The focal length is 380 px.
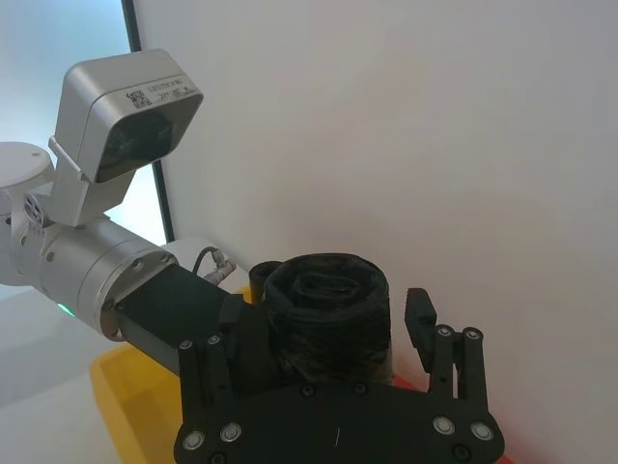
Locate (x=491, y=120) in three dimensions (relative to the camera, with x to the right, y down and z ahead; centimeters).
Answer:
(12.8, -7.9, 26.6)

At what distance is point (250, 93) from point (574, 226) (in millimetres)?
394

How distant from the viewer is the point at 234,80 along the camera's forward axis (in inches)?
20.21

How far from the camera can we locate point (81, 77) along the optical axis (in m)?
0.128

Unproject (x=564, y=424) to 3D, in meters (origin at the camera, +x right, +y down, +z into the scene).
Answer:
(0.193, 0.147, 0.286)

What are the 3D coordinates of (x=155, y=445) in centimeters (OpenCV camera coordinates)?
(-15.6, 21.4, 37.7)

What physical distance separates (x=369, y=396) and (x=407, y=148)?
25.7 cm

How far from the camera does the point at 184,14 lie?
0.568 meters

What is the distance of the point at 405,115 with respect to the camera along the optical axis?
12.60 inches

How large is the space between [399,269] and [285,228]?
7.68 inches

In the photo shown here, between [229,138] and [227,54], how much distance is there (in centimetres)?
11.7

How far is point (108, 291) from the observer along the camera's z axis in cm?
20.1

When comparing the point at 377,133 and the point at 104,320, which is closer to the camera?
the point at 104,320

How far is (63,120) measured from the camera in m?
0.142

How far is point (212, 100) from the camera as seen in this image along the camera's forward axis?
1.892ft

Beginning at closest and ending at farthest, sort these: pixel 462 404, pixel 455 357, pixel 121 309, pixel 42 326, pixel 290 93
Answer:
pixel 462 404 → pixel 455 357 → pixel 121 309 → pixel 290 93 → pixel 42 326

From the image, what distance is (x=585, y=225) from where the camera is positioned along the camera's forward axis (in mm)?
237

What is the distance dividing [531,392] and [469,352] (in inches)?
8.59

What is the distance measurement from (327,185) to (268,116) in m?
0.126

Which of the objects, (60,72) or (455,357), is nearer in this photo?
(455,357)

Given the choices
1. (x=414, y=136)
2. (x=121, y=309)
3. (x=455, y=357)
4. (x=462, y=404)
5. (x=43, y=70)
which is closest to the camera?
(x=462, y=404)

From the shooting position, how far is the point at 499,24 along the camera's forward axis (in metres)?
0.245

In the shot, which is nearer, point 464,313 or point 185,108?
point 185,108
